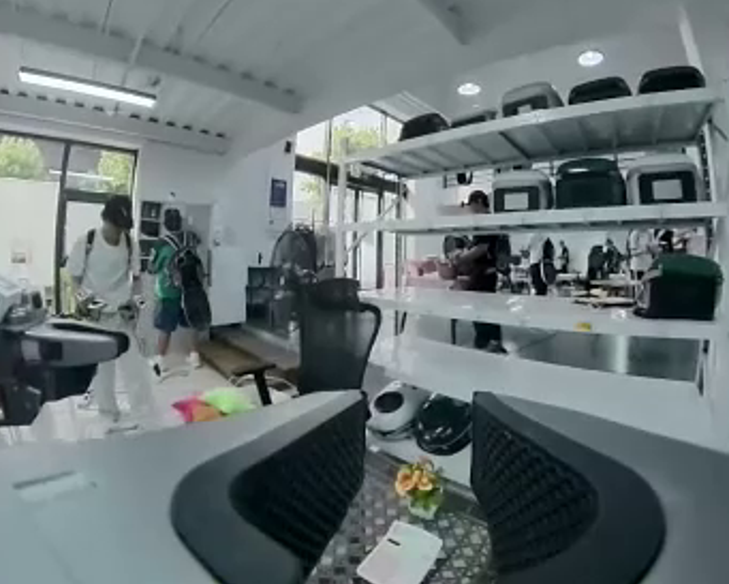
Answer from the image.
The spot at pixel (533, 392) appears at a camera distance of 4.5 ft.
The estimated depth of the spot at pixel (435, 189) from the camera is 23.7 ft.
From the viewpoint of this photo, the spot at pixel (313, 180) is 18.0 ft away.
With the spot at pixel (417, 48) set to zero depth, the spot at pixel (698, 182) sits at -3.8 ft.
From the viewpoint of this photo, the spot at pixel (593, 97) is 3.4 ft away.
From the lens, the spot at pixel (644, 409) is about 3.4 ft away.
